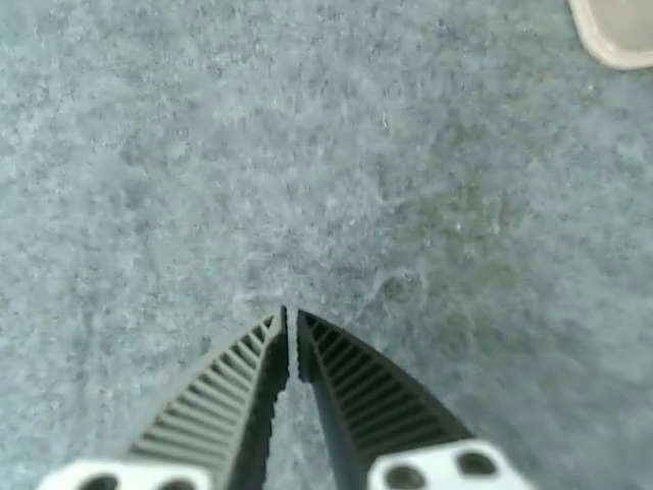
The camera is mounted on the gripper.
Would you say point (445, 92) lies more than 46 cm from where the camera is? (yes/no) no
Would you say point (128, 84) lies more than 40 cm from where the camera is? (yes/no) no
Would you say point (360, 260) lies more than 40 cm from where the camera is? (yes/no) no
Would you say point (115, 60) lies more than 10 cm from where the camera is? (yes/no) yes
Would you say point (302, 155) lies more than 40 cm from where the camera is? (yes/no) no
Would you say point (108, 145) lies more than 30 cm from where the camera is? (yes/no) no
How much distance lies between point (302, 155) and point (360, 260), point to point (cm)? 4.9 cm
